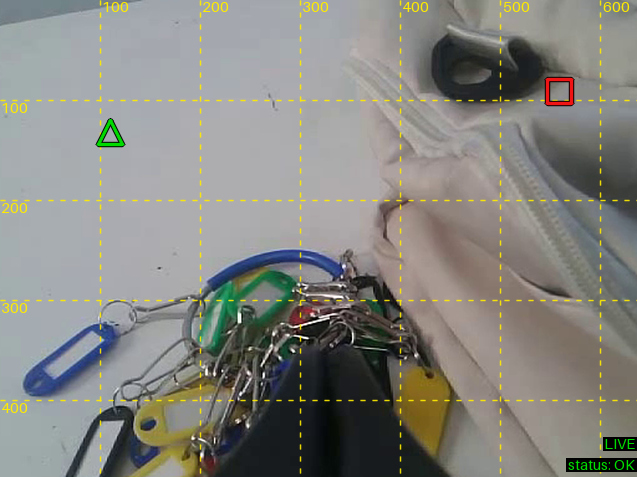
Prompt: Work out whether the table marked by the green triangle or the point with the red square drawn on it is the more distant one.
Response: table marked by the green triangle

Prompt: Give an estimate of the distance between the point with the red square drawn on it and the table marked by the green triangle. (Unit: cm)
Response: 35.2

